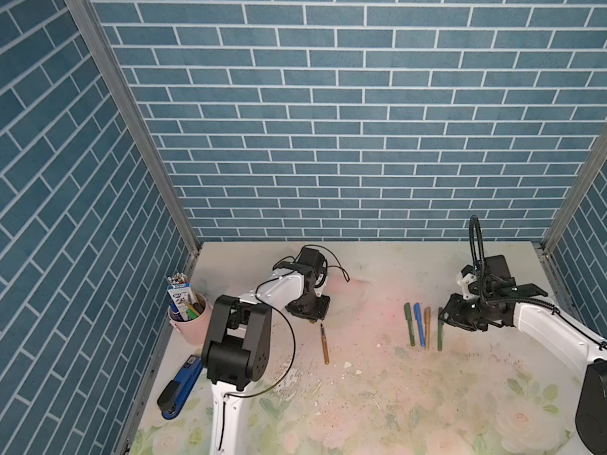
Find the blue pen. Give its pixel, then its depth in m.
(416, 309), 1.068 m
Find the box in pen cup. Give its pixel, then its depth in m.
(179, 287), 0.870 m
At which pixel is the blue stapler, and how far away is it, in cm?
(171, 400), 85.6 cm
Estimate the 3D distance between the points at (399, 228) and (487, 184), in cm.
29.9
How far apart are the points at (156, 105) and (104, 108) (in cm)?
11.6
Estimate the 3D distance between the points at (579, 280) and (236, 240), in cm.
109.9
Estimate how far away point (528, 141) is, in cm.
99.0
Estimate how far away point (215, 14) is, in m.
0.766
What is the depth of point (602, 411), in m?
0.464
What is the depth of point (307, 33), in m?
0.791
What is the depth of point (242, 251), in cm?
123.0
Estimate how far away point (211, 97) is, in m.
0.897
